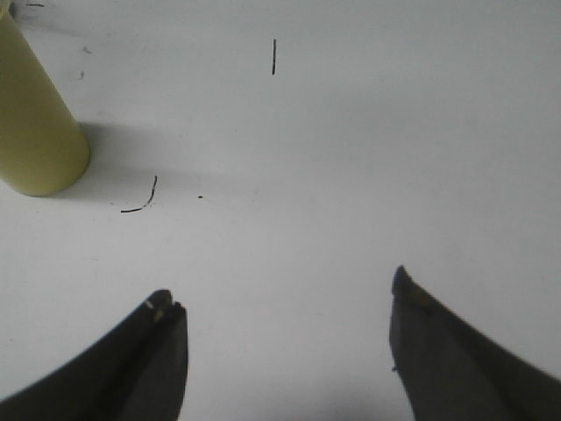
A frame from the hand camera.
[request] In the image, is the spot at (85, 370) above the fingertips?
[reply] No
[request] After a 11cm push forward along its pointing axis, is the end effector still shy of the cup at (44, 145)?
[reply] Yes
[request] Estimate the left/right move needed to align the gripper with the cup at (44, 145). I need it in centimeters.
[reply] Left by 14.7cm
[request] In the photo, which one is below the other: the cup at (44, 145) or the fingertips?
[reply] The fingertips
